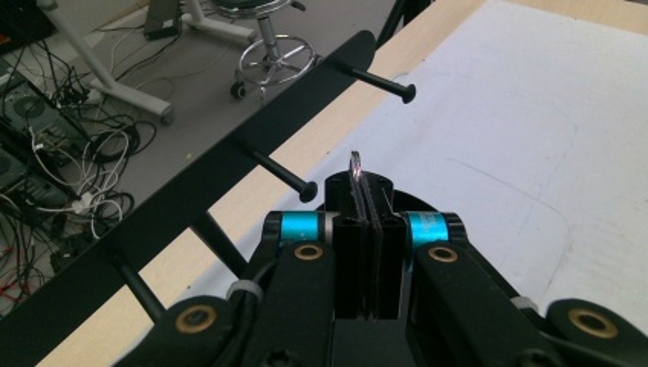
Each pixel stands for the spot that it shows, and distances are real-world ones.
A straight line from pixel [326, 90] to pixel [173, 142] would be 135.8 cm long.
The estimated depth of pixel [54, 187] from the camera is 114.7 cm.
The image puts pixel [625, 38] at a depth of 43.1 cm.
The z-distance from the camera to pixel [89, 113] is 148.7 cm.
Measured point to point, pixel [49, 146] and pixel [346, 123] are 134.5 cm apart.
